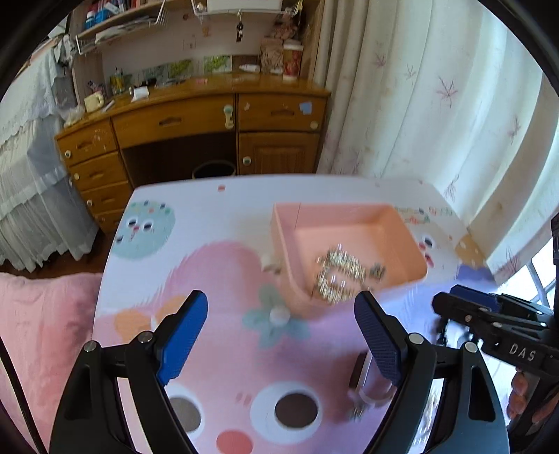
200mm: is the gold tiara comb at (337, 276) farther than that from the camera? Yes
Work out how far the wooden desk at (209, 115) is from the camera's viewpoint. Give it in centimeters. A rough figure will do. It's 65cm away.
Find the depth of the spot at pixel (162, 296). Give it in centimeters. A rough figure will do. It's 22cm away.
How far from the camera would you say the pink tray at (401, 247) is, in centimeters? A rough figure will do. 26cm, roughly.
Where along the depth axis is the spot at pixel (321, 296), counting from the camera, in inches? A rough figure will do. Around 9in.
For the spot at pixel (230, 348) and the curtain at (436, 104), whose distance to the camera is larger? The curtain at (436, 104), I'd say.
